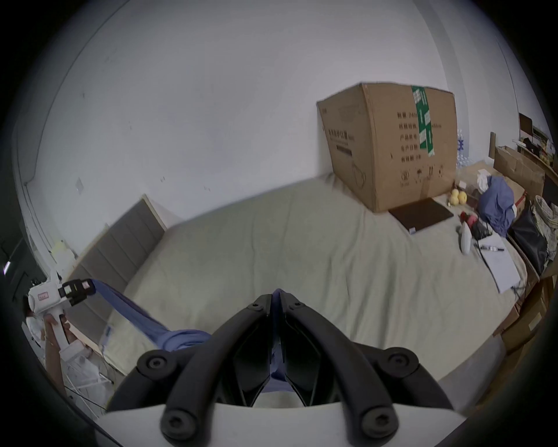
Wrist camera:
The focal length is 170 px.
**The surface at (254, 284): more than 0.71 m from the lens or not? True or false?**
false

**What is the depth value of the surface at (353, 119)? Answer in a sentence.**
The camera is separated from the surface at (353, 119) by 0.501 m.

**Can you tell me which is farther away, the surface at (205, 200) or the surface at (221, 272)? Answer in a sentence.**
Out of the surface at (205, 200) and the surface at (221, 272), the one further from the camera is the surface at (205, 200).

**How much distance separates the camera from the surface at (277, 90)? Answer in a sentence.**
The camera is separated from the surface at (277, 90) by 0.798 m.

